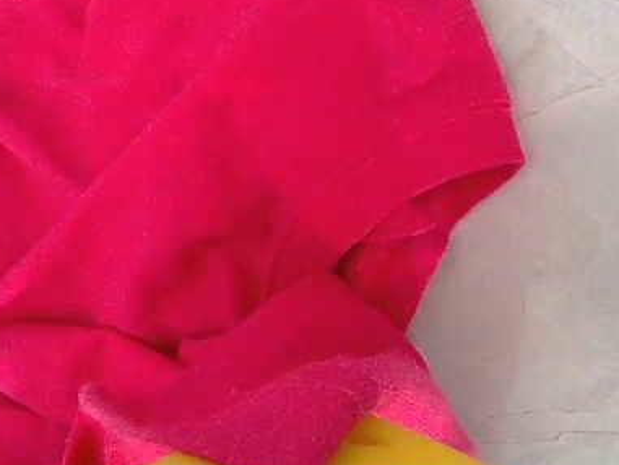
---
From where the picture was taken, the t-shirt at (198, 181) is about 0.237 m away.
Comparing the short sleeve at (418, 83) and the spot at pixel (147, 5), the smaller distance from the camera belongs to the short sleeve at (418, 83).
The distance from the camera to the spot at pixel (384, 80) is 0.218 m.
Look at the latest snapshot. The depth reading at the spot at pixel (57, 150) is 0.273 m.
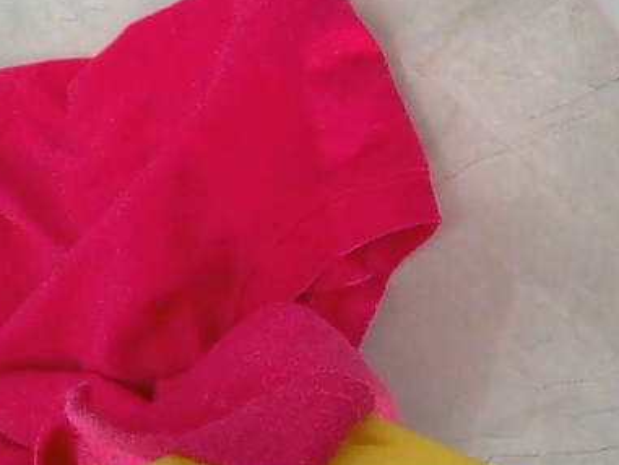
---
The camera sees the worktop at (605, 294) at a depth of 0.233 m.
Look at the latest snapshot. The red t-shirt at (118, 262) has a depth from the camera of 0.276 m.
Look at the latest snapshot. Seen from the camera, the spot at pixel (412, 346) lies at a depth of 0.264 m.
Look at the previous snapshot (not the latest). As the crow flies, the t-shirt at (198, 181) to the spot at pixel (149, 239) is 0.031 m.
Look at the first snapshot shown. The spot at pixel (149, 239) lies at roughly 0.245 m from the camera.
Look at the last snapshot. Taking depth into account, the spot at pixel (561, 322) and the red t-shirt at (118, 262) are 0.182 m apart.
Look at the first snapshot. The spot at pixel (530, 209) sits 0.220 m from the camera.
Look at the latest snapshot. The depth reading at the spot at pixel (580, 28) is 0.224 m.
